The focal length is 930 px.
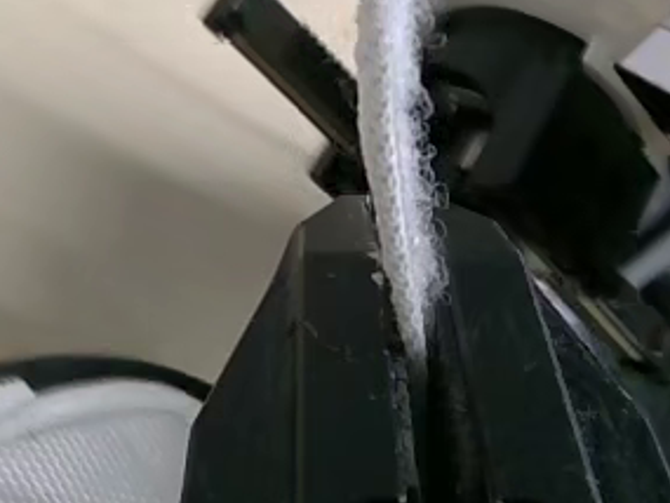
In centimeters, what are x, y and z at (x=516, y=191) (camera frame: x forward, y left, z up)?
(15.4, -3.0, 1.0)

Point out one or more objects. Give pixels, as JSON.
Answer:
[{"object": "white strap", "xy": [374, 41]}]

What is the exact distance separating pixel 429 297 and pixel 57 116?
19.8cm

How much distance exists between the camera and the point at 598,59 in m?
0.155

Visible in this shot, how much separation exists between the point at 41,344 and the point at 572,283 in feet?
0.361

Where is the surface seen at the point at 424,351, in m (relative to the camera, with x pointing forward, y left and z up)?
(0.072, -0.007, -0.007)

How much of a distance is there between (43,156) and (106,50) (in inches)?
2.50

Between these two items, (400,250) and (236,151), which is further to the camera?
(236,151)

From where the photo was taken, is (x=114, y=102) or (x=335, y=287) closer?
(x=335, y=287)

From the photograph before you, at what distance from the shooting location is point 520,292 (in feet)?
0.237

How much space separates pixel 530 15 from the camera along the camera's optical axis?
0.164m

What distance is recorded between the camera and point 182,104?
293 mm

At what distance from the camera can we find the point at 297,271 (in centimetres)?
7.4

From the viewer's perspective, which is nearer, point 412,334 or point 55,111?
point 412,334

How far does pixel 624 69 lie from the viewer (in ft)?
0.470

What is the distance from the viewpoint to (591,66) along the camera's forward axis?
157mm

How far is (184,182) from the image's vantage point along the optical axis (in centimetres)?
26.8
